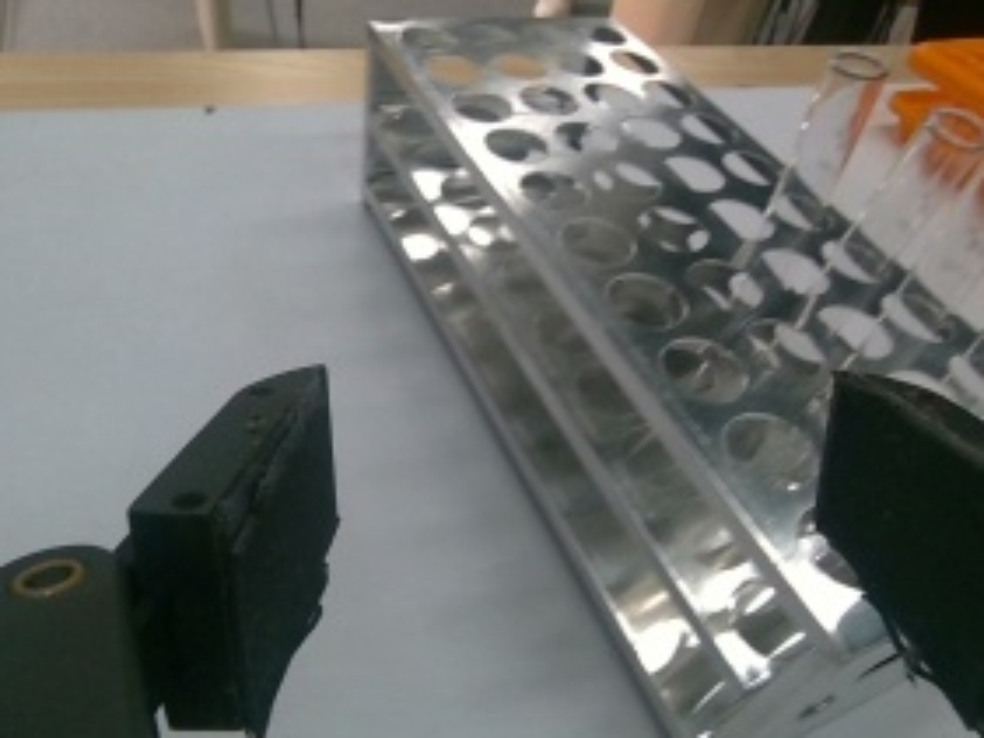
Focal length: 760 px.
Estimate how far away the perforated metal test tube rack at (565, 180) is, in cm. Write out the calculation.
Real size ≈ 10.2 cm
Opposite edges: (499, 427), (823, 253)
Apparent size = sqrt((823 - 499)^2 + (427 - 253)^2) = 368 px
Distance from the camera = focal length * real size / apparent size = 760 * 10.2 / 368 = 21.1 cm
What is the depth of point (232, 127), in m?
0.34
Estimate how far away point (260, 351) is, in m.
0.25
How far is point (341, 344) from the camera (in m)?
0.26
